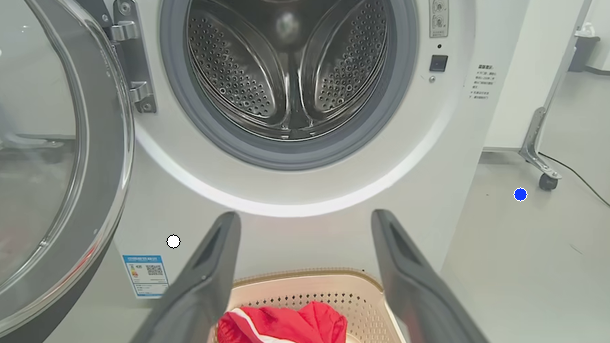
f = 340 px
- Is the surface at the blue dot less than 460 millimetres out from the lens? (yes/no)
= no
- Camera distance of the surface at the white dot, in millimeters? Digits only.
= 521
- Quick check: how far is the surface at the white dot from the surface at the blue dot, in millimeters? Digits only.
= 993
